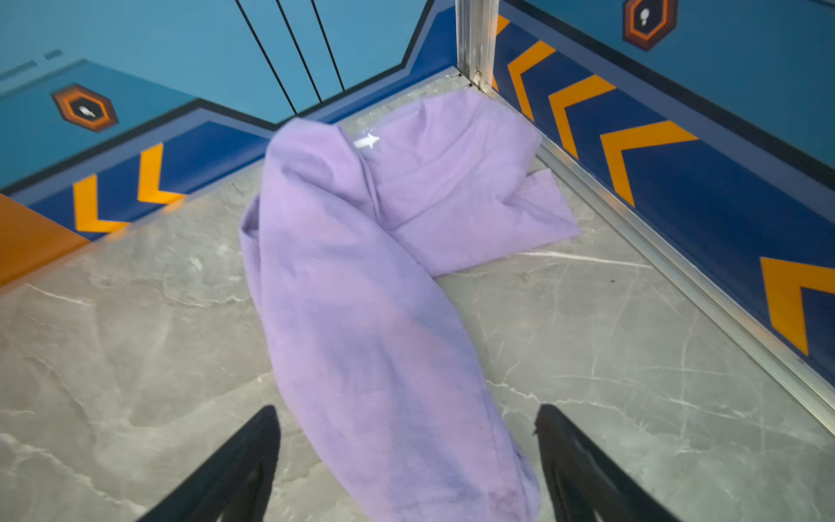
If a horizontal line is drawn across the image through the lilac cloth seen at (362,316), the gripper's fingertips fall below it.
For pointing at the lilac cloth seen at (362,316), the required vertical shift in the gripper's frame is down.
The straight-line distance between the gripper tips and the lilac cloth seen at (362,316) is 13.9 cm.
